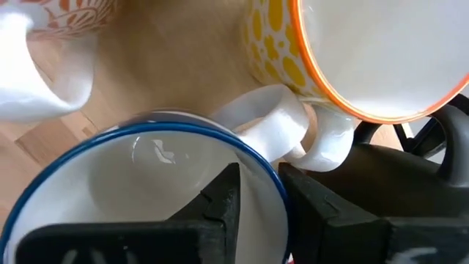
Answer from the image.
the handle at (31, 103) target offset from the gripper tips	2.7in left, then 1.6in up, then 1.2in back
